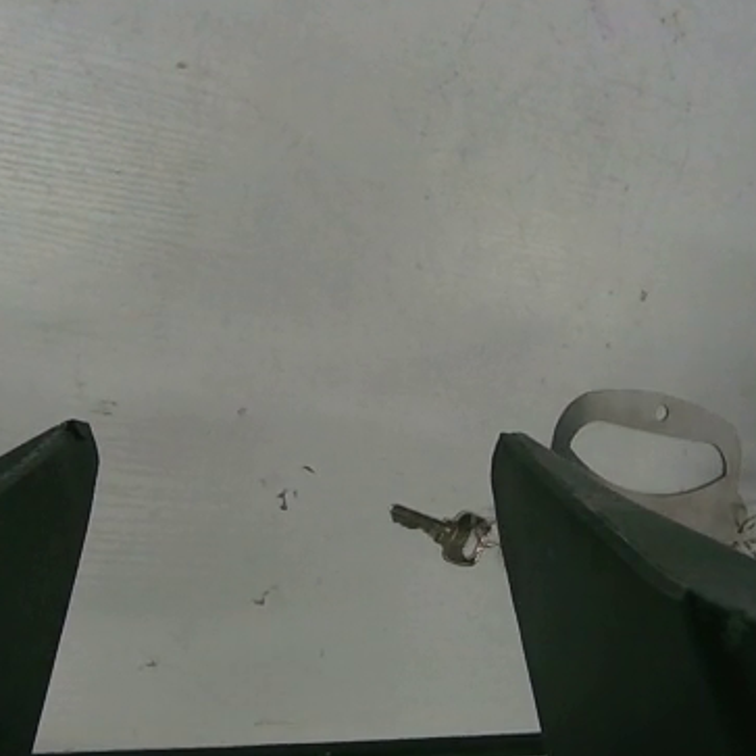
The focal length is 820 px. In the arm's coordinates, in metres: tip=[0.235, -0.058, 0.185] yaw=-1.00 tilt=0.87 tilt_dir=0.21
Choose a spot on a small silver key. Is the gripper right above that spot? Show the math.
Small silver key: at (461, 536)
Going straight down, the gripper lands at: (135, 358)
Offset right in the picture ≈ 0.146 m
Offset up in the picture ≈ -0.085 m
Picture right, in the arm's axes = (cos(yaw), sin(yaw)) = (cos(-1.00), sin(-1.00)) = (0.540, -0.841)
Picture up, in the arm's axes = (-sin(yaw), cos(yaw)) = (0.841, 0.540)
Move = offset right * picture right + offset up * picture up = 0.146 * (0.540, -0.841) + (-0.085) * (0.841, 0.540) = (0.007, -0.169) m
Target = tip + move = (0.235, -0.058) + (0.007, -0.169) = (0.242, -0.227) m
Distance to move = sqrt(0.007^2 + (-0.169)^2) = 0.169 m
Lined up (within 0.02 m)? 0.169 >= 0.02, so no
